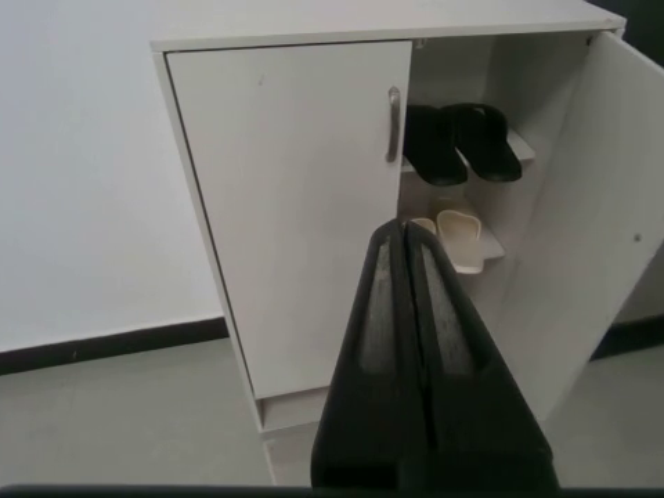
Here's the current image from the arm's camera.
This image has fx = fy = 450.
If I'm looking through this camera, how far away is the cabinet @ (299,152)?
1. 44.3 cm 2. 84.4 cm
Answer:
1.
If I'm looking through this camera, how far away is pixel (210,93)?
1. 19.6 cm 2. 38.9 cm
Answer:
2.
If I'm looking through this camera, how far away is pixel (310,287)?
1. 29.5 cm 2. 15.3 cm 3. 8.0 cm 4. 56.6 cm
Answer:
4.
If I'm looking through this camera, how far away is pixel (386,198)?
1. 103.8 cm 2. 11.8 cm 3. 24.4 cm 4. 50.4 cm
Answer:
4.
If I'm looking through this camera, how far away is pixel (653,414)?
1. 13.2 cm 2. 24.3 cm 3. 44.5 cm 4. 81.5 cm
Answer:
4.
If I'm looking through this camera, how far away is pixel (35,303)?
1. 18.7 cm 2. 81.5 cm 3. 39.0 cm
Answer:
2.
